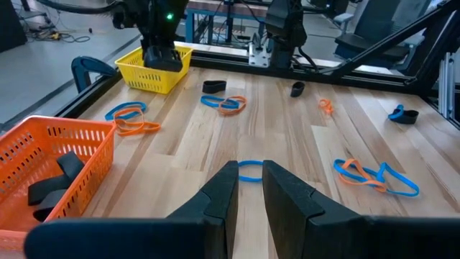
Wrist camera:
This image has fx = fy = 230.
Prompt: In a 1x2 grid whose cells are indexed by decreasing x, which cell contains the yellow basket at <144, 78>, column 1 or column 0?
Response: column 1

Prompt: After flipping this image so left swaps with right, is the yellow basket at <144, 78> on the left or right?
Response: right

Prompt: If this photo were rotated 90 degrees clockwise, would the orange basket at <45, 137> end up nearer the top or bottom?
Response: top

